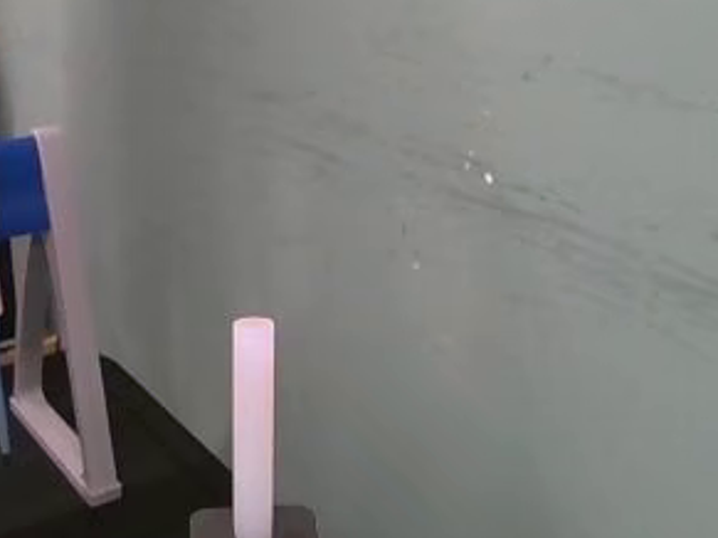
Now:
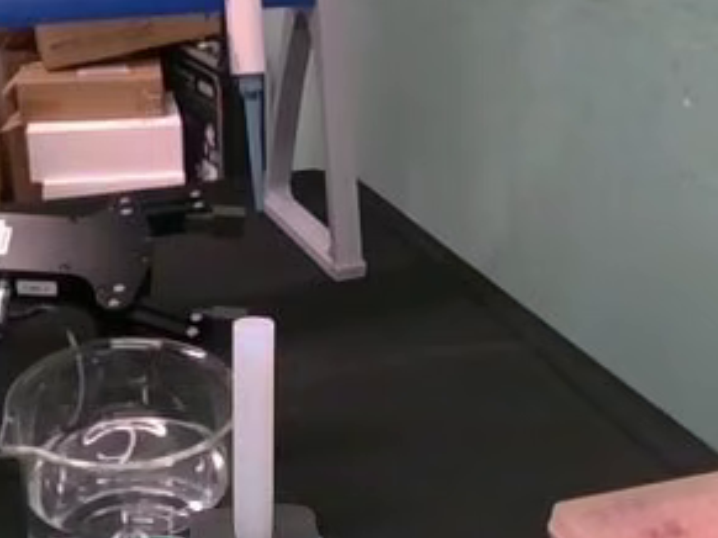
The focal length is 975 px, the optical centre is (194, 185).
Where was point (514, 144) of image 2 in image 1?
[265, 287]
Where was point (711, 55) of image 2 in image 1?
[433, 224]
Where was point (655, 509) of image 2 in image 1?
out of view
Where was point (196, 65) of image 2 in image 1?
out of view
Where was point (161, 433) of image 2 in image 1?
out of view
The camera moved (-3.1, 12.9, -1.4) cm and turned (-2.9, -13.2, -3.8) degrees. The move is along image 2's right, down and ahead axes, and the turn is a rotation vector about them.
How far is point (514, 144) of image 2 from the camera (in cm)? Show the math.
In image 1: (265, 287)
Lens distortion: small
With the camera's turn undone = (265, 287) rotated by (2.9, 13.2, 3.8) degrees = (492, 253)
Shift in y = 253 - 144 = 109 px
Pixels from centre = 253 - 185 = 68 px
Depth = (focal length · move down - pixels from centre · move ahead) / shift = (975 · 12.9 - 68 · (-1.4)) / 109 = (12577.5 - (-95.2)) / 109 = 12672.7 / 109 = 116.3 cm
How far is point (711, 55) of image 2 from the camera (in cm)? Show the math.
In image 1: (433, 224)
Lens distortion: small
With the camera's turn undone = (433, 224) rotated by (2.9, 13.2, 3.8) degrees = (688, 201)
Shift in y = 201 - 55 = 146 px
Pixels from centre = 201 - 185 = 16 px
Depth = (focal length · move down - pixels from centre · move ahead) / shift = (975 · 12.9 - 16 · (-1.4)) / 146 = (12577.5 - (-22.4)) / 146 = 12599.9 / 146 = 86.3 cm
